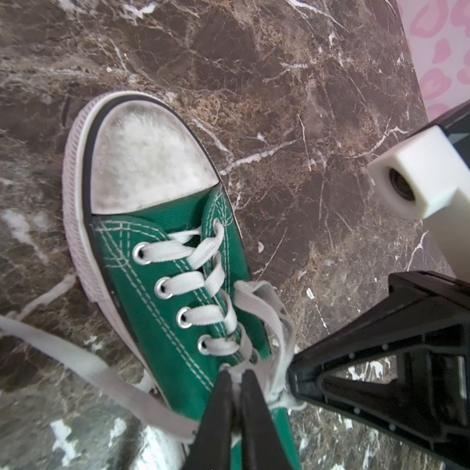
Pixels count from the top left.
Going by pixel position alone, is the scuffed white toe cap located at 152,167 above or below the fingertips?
In the picture, the scuffed white toe cap located at 152,167 is above the fingertips.

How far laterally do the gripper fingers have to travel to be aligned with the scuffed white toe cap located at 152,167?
I'd say 3.7 centimeters left.

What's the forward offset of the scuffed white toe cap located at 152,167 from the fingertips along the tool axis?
Approx. 6.2 centimeters.

